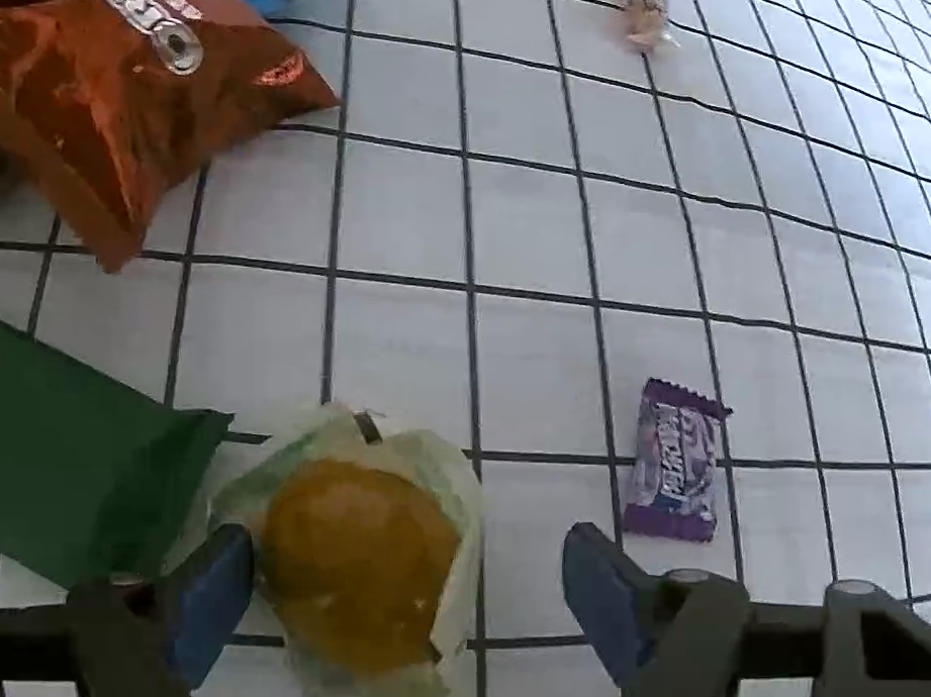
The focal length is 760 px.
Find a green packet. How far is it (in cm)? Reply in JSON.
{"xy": [38, 454], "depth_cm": 15.2}
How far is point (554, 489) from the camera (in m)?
0.187
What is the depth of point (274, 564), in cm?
13.7
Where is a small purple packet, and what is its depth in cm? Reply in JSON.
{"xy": [678, 421], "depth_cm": 18.9}
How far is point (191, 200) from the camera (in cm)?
19.5
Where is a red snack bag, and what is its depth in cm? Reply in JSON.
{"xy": [111, 89], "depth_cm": 14.5}
